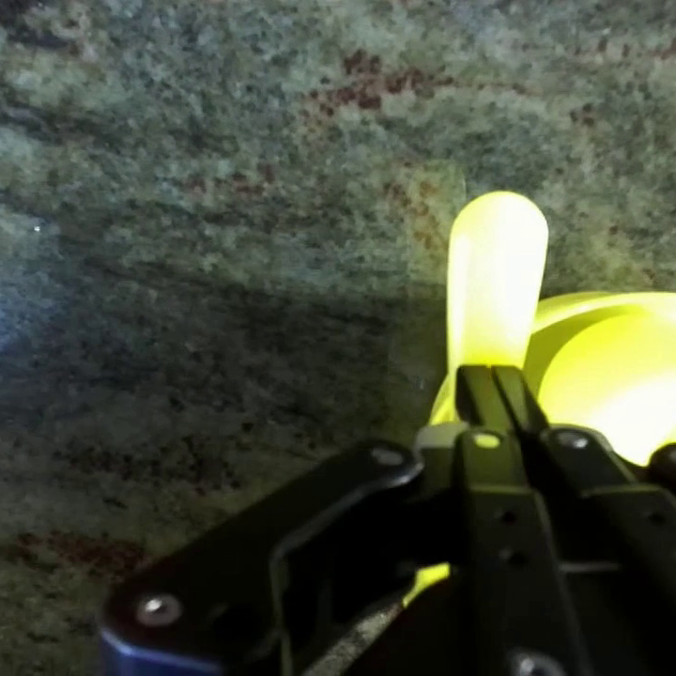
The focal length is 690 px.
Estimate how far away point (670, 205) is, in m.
0.213
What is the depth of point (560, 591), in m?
0.081
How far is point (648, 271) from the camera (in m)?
0.220
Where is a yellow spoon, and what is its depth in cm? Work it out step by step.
Pixel: (499, 268)
Endpoints: (488, 364), (502, 191)
Span in the image = sqrt((502 - 488)^2 + (364 - 191)^2) = 174 px
Physical span ≈ 4.1 cm
Distance = focal length * physical span / span in the image = 690 * 4.1 / 174 = 16.3 cm
